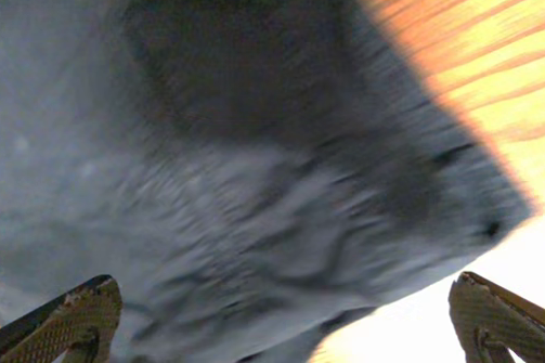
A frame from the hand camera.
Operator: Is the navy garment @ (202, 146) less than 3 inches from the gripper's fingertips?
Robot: No
